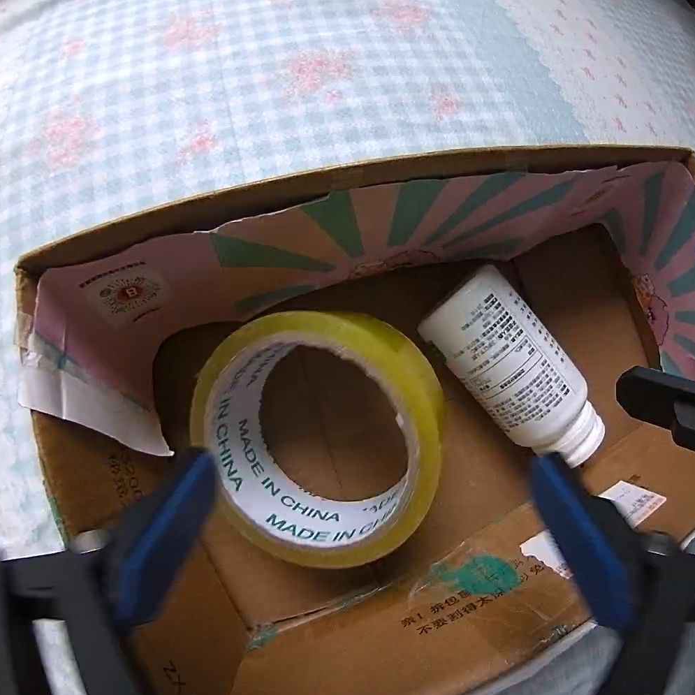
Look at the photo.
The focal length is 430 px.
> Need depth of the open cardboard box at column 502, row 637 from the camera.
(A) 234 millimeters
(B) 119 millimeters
(B) 119 millimeters
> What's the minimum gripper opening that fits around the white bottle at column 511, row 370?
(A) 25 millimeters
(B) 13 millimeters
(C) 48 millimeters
(C) 48 millimeters
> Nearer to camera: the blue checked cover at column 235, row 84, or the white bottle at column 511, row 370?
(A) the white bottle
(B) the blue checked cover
(A) the white bottle
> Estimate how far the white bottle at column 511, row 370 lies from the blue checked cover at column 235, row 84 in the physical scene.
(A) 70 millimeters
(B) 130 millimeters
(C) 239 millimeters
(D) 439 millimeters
(C) 239 millimeters
